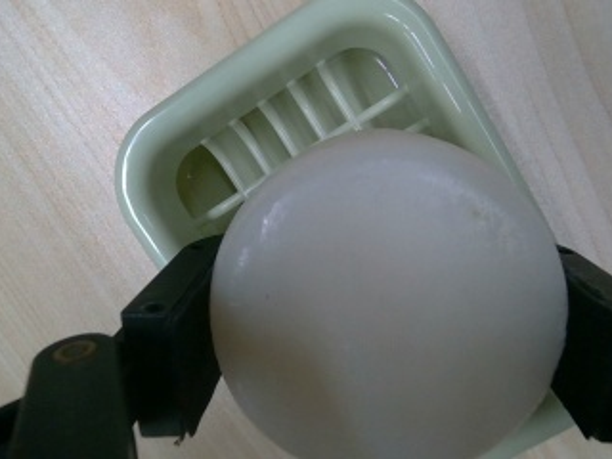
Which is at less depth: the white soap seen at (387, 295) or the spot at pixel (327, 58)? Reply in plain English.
The white soap seen at (387, 295) is in front.
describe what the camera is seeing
A black gripper is holding a smooth, rounded whitish object that may be soap, above a pale green slatted dish on a light wood-look surface.
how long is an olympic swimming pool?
An Olympic swimming pool is 50 metres long.
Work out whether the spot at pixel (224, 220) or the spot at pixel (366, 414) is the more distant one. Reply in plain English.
That's the spot at pixel (224, 220).
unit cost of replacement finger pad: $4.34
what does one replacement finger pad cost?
One replacement finger pad costs $4.34.
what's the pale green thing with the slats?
It looks like a soap dish with a slatted rack.
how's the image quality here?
It's a bit soft and grainy, but the main shapes are easy to make out.
